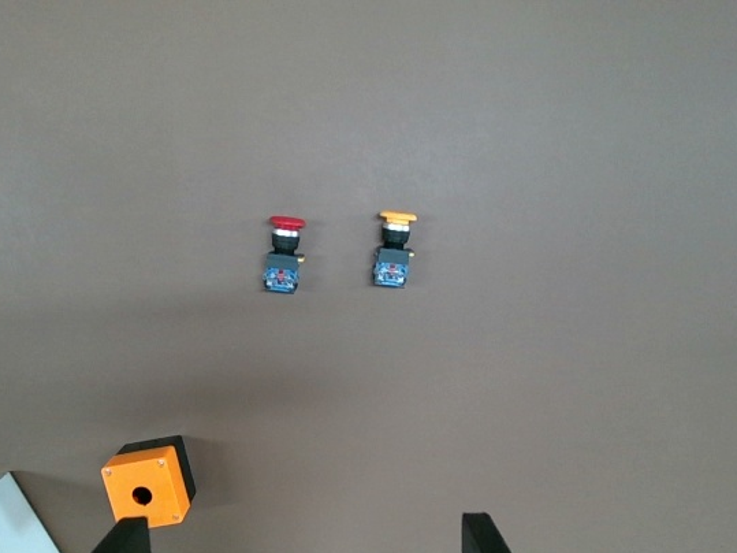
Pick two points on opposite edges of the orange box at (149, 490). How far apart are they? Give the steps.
Real span ≈ 9.4 cm
Edge pixels: (140, 443), (157, 526)
Span in pixels = √((157 - 140)² + (526 - 443)²) = 85 px
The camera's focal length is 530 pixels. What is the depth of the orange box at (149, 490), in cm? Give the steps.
Distance from the camera = focal length · real span / span in pixels = 530 · 9.4 / 85 = 58.6 cm
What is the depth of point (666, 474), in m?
0.635
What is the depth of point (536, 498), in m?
0.640
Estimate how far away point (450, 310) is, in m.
0.592
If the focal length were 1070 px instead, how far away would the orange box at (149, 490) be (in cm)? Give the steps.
Distance from the camera = focal length · real span / span in pixels = 1070 · 9.4 / 85 = 118.3 cm
